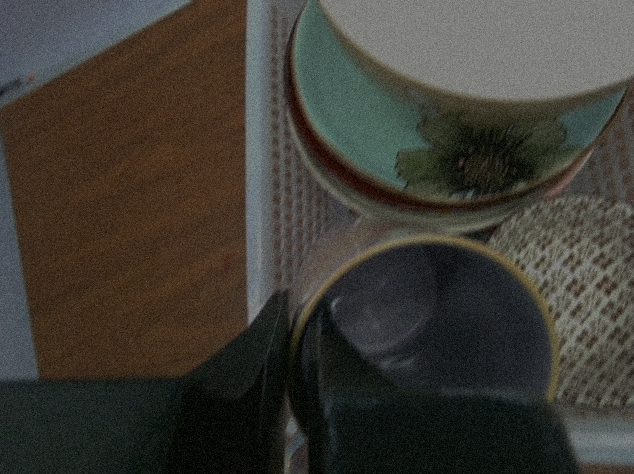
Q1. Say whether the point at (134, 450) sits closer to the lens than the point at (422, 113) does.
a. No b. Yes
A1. b.

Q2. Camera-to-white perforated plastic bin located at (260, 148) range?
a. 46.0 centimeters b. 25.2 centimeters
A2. b.

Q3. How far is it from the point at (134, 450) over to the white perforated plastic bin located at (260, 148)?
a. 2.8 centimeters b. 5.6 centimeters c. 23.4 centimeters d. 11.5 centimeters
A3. c.

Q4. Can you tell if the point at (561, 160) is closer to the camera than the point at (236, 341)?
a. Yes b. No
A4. b.

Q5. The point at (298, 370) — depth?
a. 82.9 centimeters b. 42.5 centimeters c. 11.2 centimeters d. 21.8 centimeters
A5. c.

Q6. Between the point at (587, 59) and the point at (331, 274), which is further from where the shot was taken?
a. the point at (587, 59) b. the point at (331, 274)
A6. a.

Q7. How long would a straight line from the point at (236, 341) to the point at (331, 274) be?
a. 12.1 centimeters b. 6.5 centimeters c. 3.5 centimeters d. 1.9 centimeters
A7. c.

